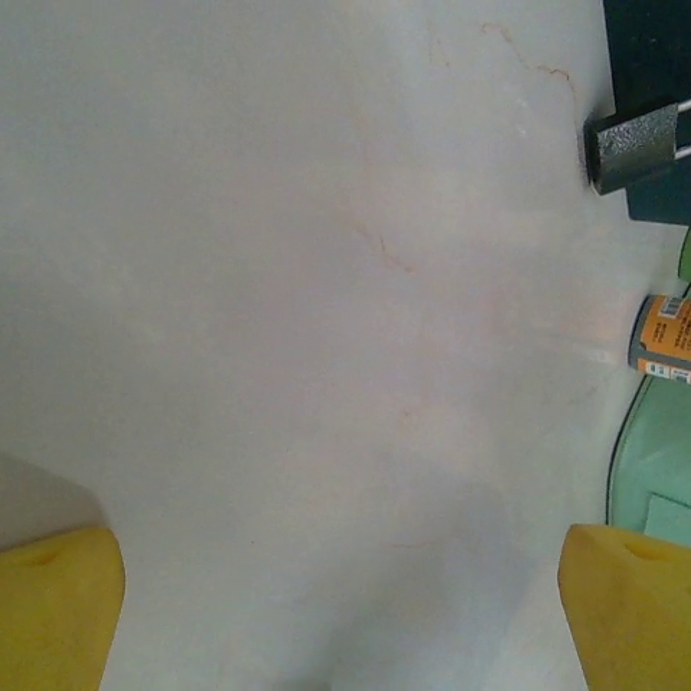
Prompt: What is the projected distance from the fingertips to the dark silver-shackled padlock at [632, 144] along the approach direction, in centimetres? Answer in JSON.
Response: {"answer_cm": 15.2}

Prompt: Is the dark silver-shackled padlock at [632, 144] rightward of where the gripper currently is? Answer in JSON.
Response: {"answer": true}

